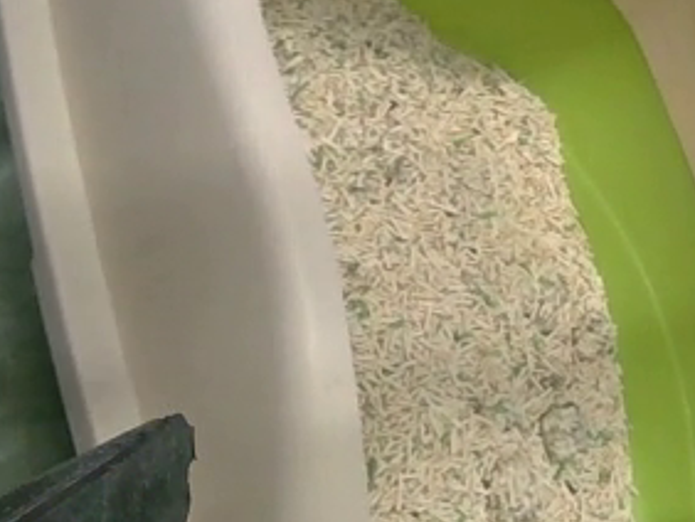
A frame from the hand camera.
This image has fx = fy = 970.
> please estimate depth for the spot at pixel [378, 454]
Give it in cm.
I'd say 34.9 centimetres.
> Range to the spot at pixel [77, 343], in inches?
Around 9.3 inches.
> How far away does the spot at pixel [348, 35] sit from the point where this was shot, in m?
It's 0.393 metres away.
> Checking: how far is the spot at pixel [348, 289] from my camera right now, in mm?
368 millimetres or so.
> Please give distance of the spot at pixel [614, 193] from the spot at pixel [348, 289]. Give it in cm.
Estimated: 14.9 centimetres.
